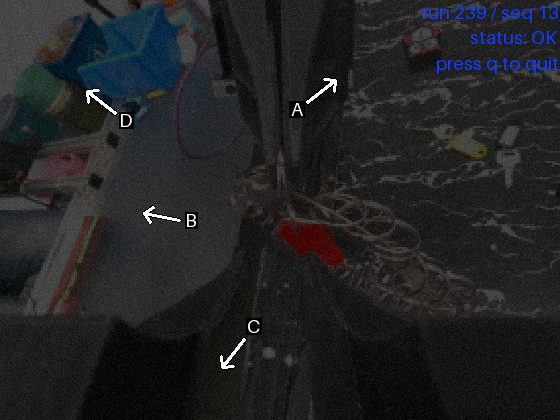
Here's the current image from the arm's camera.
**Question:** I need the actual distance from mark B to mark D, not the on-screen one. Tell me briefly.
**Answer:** Looks like 74.5 inches.

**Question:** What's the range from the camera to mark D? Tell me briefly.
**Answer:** Depth: 83.1 inches.

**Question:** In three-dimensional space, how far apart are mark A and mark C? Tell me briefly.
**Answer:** Roughly 6.0 inches in a straight line.

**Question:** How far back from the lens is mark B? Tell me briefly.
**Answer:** 25.8 inches.

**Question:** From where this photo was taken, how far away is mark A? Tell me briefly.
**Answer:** Maybe 7.0 inches.

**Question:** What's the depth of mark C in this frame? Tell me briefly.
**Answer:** Roughly 2.9 inches.

